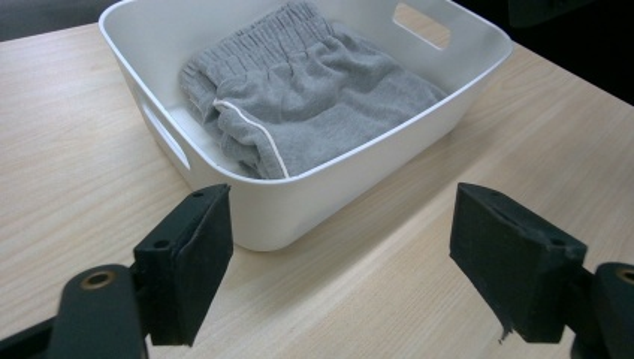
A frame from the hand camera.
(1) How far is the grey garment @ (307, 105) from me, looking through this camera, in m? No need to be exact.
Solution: 0.29 m.
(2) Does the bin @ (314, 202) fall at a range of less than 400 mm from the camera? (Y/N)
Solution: Y.
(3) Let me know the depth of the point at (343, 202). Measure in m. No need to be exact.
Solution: 0.24 m.
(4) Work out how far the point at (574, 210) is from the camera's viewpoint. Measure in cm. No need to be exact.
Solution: 29 cm.
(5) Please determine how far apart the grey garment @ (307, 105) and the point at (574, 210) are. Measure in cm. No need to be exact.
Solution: 26 cm.
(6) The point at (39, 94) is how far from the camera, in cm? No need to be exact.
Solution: 29 cm.
